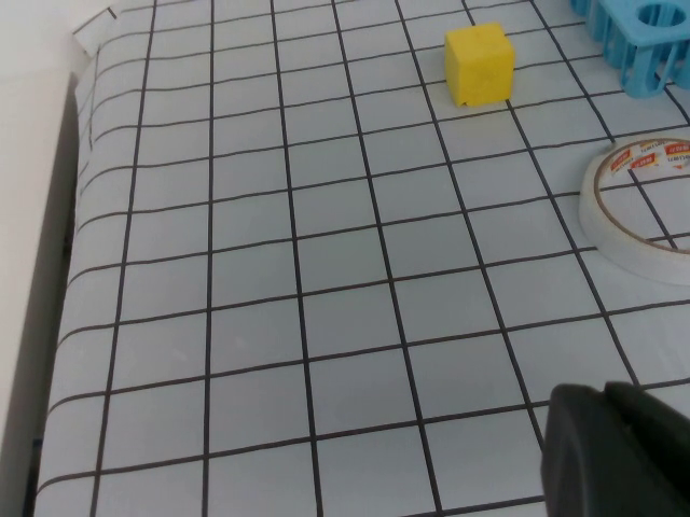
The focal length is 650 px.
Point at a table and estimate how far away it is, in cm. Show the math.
Position in the image: (325, 270)
Edge pixels: (73, 258), (604, 258)
Apparent span = 604 − 73 = 531 px
Physical span ≈ 30.1 cm
Distance = focal length × physical span / apparent span = 650 × 30.1 / 531 = 36.8 cm
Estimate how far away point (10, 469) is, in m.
0.378
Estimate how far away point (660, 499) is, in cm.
7.7
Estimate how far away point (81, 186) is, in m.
0.453
